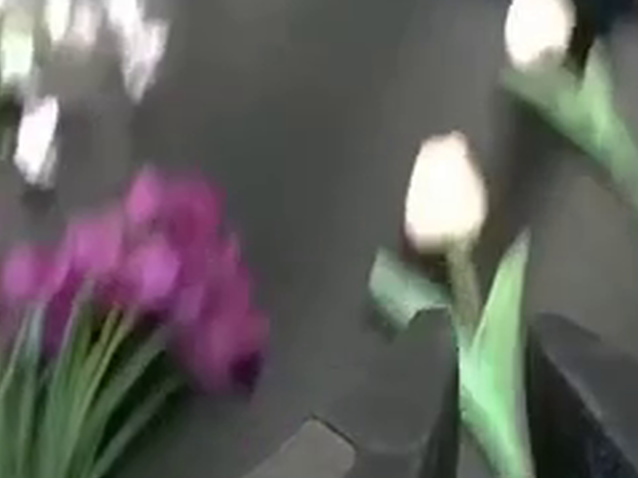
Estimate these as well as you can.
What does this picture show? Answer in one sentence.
A blurry view of a dark grey surface with a bunch of purple flowers on the left, white tulips on the right, and some white blooms or shiny objects at the top left.
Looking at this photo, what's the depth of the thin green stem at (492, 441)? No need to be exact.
0.31 m.
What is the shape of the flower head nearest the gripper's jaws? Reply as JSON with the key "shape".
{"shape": "oval"}
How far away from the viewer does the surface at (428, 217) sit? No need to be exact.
0.38 m.
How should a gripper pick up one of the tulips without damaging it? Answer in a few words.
Gently, by the stem.
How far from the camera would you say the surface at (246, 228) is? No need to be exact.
0.38 m.
